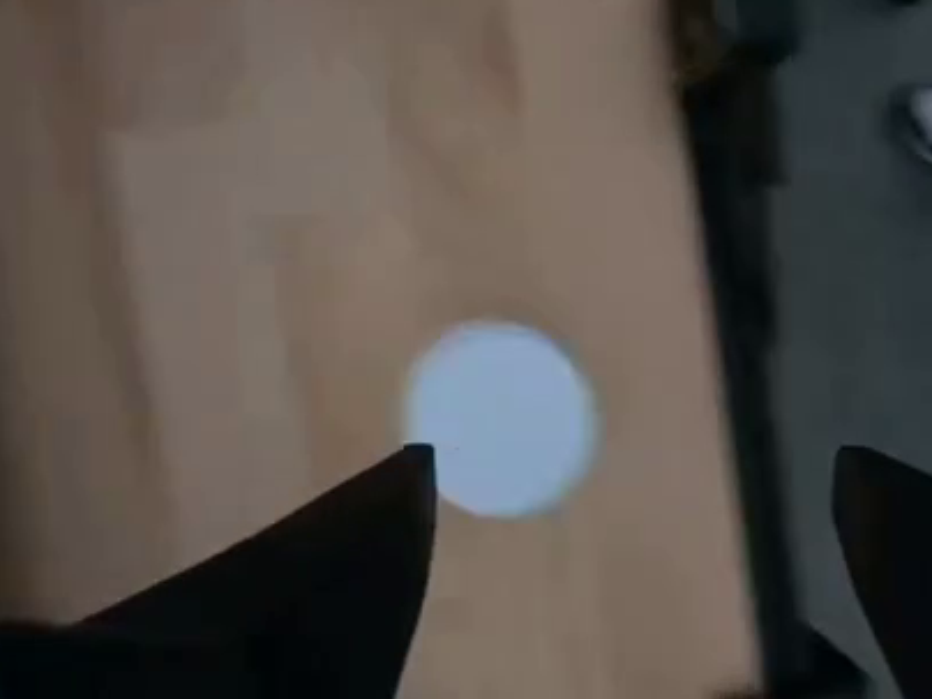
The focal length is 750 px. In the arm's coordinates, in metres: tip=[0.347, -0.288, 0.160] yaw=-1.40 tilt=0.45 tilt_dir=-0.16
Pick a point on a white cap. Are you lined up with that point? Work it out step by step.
White cap: at (501, 416)
Going straight down, the gripper lands at: (575, 457)
Offset right in the image ≈ -0.018 m
Offset up in the image ≈ 0.010 m
Image right, in the arm's axes = (cos(yaw), sin(yaw)) = (cos(-1.40), sin(-1.40)) = (0.170, -0.985)
Image up, in the arm's axes = (-sin(yaw), cos(yaw)) = (0.985, 0.170)
Move = offset right × image right + offset up × image up = -0.018 × (0.170, -0.985) + 0.010 × (0.985, 0.170) = (0.007, 0.019) m
Goal = tip + move = (0.347, -0.288) + (0.007, 0.019) = (0.354, -0.269) m
Length of the move = √(0.007² + 0.019²) = 0.02025 m
Lined up (within 0.02 m)? 0.02025 ≥ 0.02, so no
